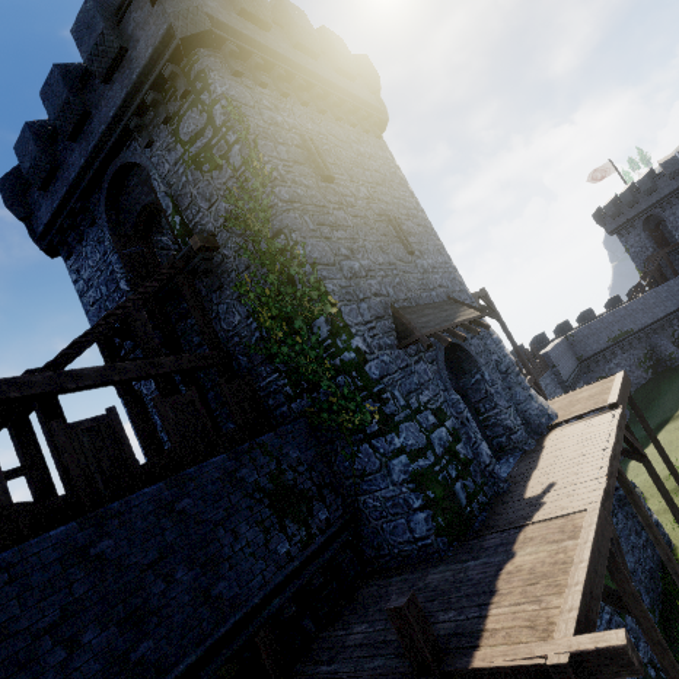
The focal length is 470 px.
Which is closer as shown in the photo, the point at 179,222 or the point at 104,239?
the point at 179,222

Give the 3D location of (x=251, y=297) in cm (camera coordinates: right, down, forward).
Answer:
(-229, -107, 1199)

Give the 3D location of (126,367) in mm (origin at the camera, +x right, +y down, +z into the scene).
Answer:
(-4499, 595, 9780)

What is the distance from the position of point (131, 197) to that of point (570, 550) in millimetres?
15312

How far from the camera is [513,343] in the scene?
28035 millimetres

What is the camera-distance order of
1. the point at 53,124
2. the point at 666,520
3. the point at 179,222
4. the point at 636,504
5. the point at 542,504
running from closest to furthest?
the point at 542,504, the point at 636,504, the point at 179,222, the point at 53,124, the point at 666,520

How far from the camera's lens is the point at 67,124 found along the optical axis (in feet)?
47.2

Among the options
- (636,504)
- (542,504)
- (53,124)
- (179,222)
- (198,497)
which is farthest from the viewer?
(53,124)

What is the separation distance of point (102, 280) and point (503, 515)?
14.4 m

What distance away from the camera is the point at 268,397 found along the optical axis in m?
12.4

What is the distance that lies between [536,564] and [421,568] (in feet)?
9.33

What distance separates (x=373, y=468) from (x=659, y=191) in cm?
4917

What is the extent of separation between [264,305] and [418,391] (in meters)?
4.51

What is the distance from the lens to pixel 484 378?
1566cm

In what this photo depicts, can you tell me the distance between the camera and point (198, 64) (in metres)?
12.1

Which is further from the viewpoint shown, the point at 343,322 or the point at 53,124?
the point at 53,124

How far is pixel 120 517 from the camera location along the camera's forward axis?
7.05 meters

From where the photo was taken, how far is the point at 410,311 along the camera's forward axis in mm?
13498

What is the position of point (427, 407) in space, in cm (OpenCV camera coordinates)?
(224, 173, 1195)

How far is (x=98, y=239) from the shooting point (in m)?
15.8

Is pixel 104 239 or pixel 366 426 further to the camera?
pixel 104 239

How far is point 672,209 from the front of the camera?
45.5m

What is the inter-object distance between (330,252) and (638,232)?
167 feet
